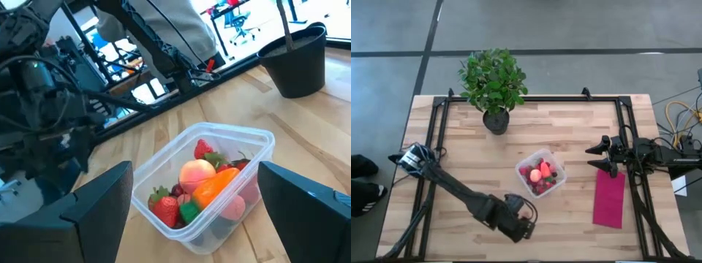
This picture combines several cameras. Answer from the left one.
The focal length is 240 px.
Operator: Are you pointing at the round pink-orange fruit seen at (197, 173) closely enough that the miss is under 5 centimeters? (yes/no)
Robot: No
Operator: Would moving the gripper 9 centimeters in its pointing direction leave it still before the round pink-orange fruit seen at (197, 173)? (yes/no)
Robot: Yes
